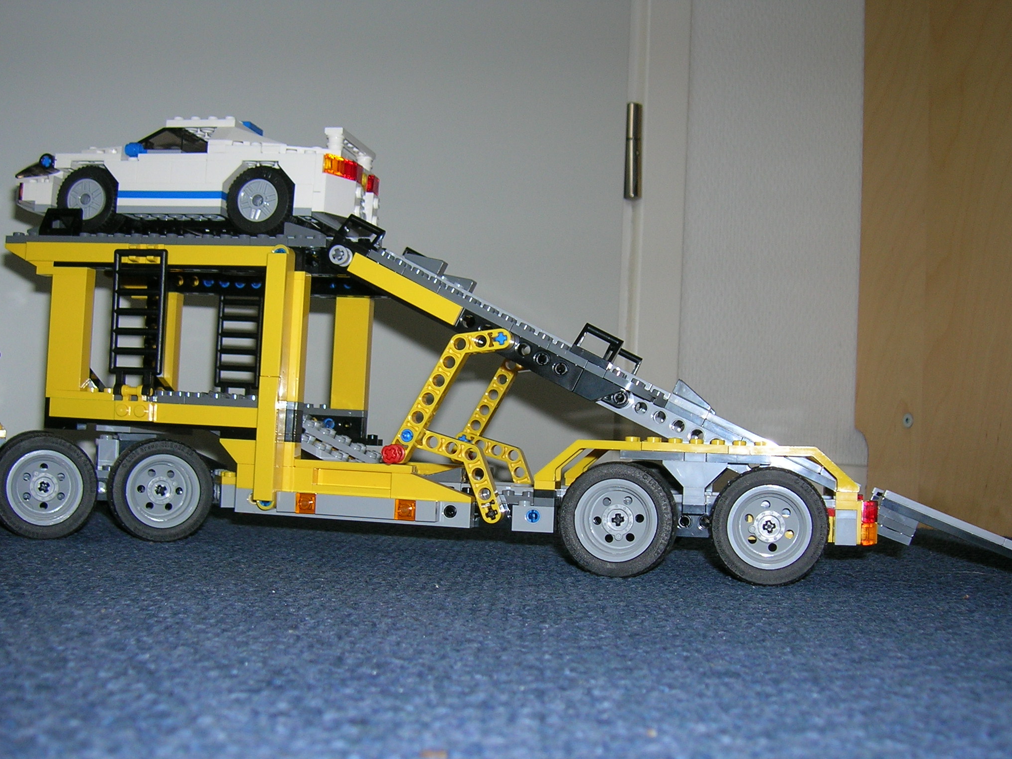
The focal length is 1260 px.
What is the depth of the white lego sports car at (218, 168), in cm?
55.5
